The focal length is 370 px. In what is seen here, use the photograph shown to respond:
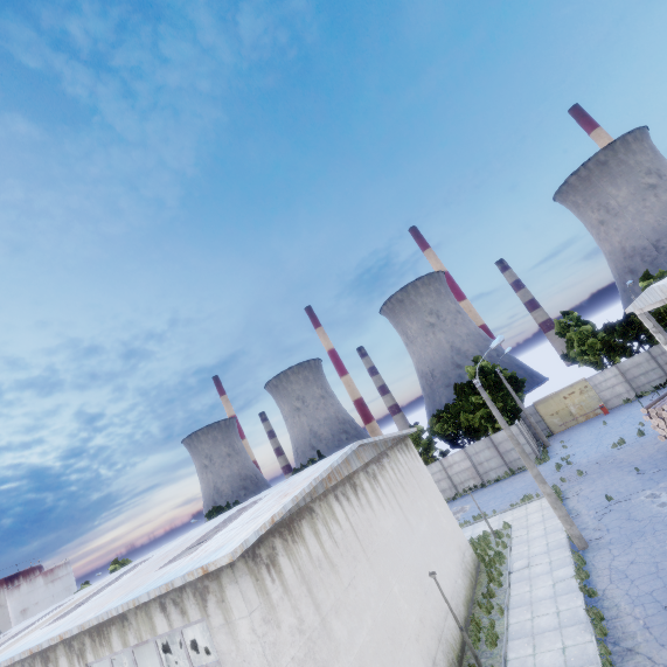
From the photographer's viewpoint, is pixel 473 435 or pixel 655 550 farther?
pixel 473 435

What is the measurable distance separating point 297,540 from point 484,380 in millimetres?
36270

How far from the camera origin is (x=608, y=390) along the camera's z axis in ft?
131

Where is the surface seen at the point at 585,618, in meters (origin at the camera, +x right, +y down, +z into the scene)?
(8.91, 10.18, 13.30)

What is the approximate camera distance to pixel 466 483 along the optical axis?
37190 millimetres

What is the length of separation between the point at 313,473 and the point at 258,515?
2.91 metres

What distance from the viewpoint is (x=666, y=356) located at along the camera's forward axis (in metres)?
38.0

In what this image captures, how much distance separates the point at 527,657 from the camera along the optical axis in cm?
1288

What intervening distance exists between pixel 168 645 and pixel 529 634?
3142cm

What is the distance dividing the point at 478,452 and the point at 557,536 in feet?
57.5

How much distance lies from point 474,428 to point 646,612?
29644 millimetres

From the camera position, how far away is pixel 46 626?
14572 millimetres

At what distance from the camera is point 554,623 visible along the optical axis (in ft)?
45.4

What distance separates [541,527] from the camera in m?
21.8

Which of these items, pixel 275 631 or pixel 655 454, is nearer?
pixel 275 631

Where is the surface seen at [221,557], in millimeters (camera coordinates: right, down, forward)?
(-2557, 5138, 8269)

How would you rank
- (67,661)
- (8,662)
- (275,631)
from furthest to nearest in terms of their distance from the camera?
(8,662) → (67,661) → (275,631)

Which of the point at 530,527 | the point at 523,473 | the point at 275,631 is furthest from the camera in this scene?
the point at 523,473

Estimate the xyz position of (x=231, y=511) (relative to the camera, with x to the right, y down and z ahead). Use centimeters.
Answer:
(-493, 867, 1765)

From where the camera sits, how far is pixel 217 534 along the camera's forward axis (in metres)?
12.3

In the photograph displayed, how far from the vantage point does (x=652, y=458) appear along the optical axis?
23.3 meters

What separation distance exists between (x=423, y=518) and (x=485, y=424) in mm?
23946
